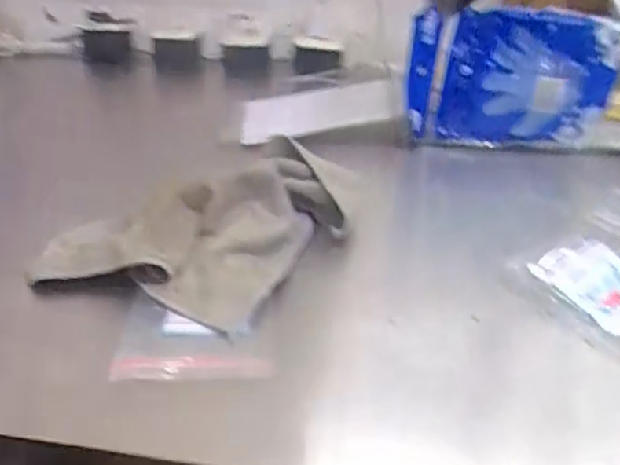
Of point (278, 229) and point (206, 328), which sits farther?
point (278, 229)

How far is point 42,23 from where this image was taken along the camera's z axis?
3.474ft

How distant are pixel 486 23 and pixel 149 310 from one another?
16.47 inches

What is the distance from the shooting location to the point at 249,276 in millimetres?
403

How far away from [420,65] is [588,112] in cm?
18.3

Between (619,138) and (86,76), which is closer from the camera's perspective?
(619,138)

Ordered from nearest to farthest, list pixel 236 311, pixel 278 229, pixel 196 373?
pixel 196 373 → pixel 236 311 → pixel 278 229

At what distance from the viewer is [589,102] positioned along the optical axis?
23.26 inches

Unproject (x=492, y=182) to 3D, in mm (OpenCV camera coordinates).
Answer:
(209, -57, 654)

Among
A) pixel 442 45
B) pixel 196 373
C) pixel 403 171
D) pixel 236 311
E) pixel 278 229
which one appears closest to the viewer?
pixel 196 373

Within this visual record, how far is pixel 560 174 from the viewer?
0.647 m

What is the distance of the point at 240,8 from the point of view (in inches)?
32.55

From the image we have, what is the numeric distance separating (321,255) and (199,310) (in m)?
0.113

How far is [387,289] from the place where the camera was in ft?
1.483

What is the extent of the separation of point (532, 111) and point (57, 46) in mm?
771

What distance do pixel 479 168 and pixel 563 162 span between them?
3.62 inches

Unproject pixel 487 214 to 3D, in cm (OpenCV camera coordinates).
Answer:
(20.9, -2.2, 67.1)

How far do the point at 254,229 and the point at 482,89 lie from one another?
1.041ft

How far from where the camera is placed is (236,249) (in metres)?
0.430

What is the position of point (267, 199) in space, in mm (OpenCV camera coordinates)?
(-34, -26, 455)

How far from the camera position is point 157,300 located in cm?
40.5

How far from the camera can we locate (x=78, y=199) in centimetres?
81.7

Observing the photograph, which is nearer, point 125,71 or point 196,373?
point 196,373
